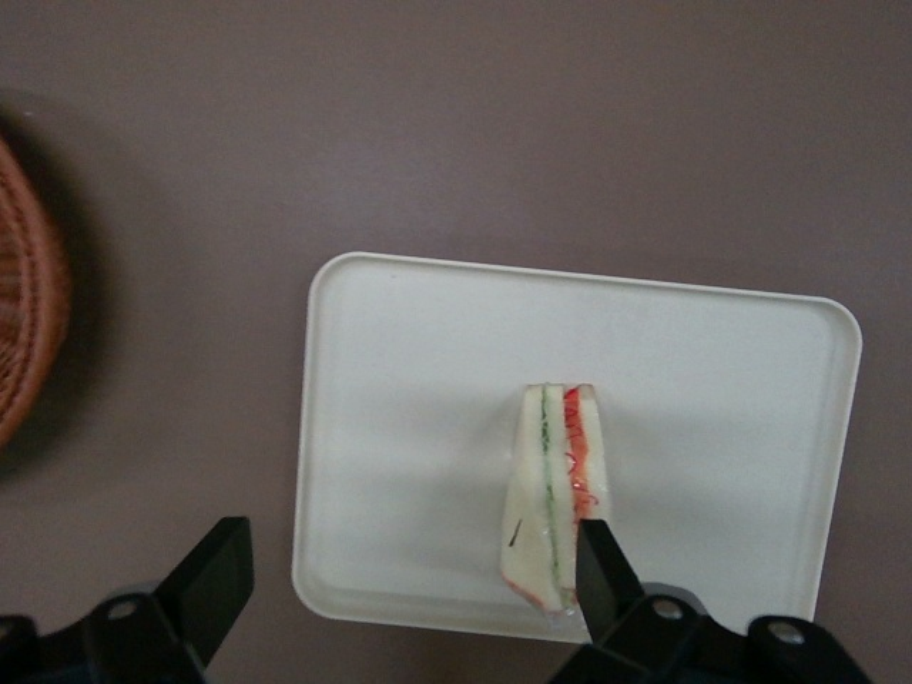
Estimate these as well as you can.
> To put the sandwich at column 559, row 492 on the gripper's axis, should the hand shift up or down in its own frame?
down
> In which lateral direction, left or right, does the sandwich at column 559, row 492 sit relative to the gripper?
right
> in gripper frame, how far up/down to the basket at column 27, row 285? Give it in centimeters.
up by 6cm
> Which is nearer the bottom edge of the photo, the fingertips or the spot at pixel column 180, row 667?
the spot at pixel column 180, row 667
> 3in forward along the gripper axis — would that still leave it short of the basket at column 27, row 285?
yes
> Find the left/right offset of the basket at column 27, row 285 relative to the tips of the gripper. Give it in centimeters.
left by 25cm
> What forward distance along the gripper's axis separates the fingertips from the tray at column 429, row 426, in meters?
0.23m
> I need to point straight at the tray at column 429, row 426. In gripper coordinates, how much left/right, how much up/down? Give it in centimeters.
left by 1cm; down by 4cm
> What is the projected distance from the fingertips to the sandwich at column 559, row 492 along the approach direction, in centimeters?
18cm
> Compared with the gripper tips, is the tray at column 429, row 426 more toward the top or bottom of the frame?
top
